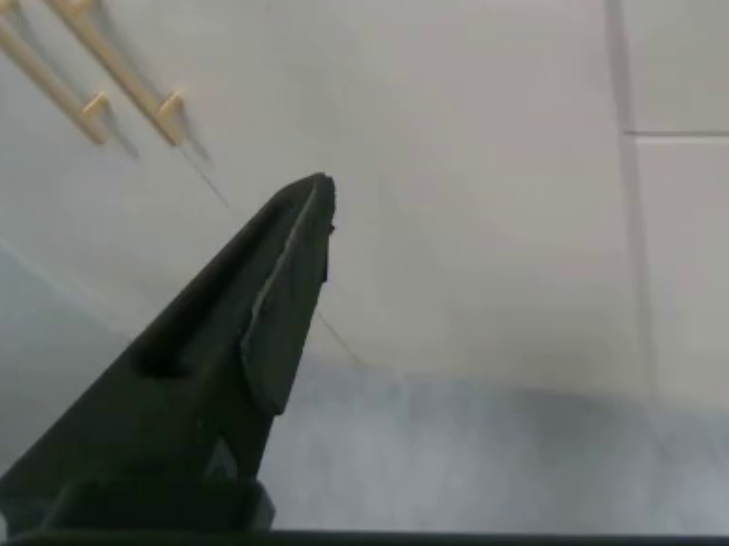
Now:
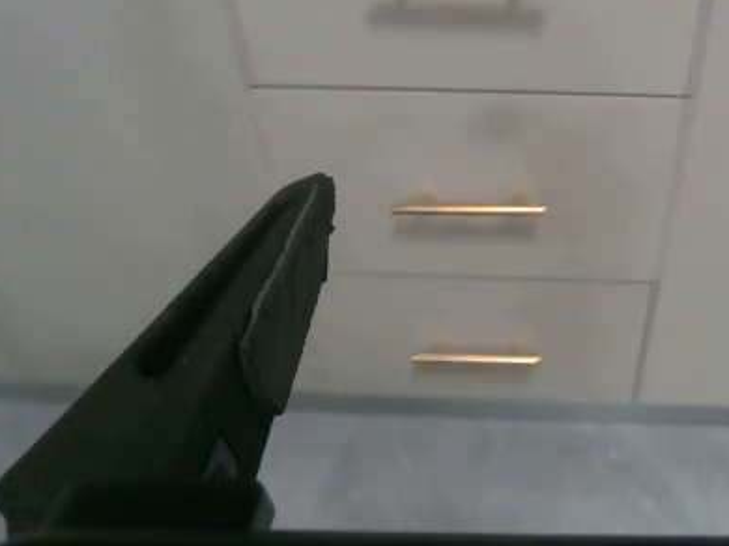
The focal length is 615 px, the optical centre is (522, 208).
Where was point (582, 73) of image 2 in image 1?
out of view
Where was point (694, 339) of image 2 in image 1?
out of view
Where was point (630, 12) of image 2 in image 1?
out of view
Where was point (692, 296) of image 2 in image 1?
out of view
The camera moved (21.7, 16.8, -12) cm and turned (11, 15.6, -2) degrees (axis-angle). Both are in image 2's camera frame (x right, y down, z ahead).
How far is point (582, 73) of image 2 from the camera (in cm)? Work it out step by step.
Match in image 1: out of view, so can't triangulate
Depth ≈ 55.5 cm
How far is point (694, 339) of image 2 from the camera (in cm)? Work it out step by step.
Match in image 1: out of view, so can't triangulate
Depth ≈ 76.2 cm
